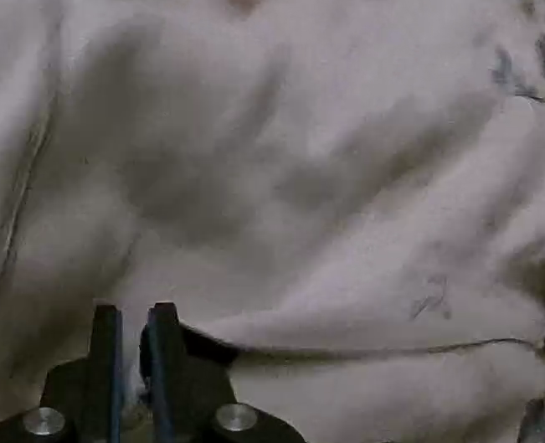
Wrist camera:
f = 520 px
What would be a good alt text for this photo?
A robot gripper's view of rumpled, pale greyish fabric with a few faint darker markings.
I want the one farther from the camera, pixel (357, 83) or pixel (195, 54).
pixel (357, 83)
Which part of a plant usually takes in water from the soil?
The roots usually take in water from the soil.
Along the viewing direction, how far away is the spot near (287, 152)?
approximately 18.3 centimetres
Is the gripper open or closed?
The gripper is slightly open, with a narrow gap between its two jaws.
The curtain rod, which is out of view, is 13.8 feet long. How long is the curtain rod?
The curtain rod is 13.8 feet long.
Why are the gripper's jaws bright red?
They aren't bright red; the jaws are black or very dark.
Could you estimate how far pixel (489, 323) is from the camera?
approximately 23.4 centimetres
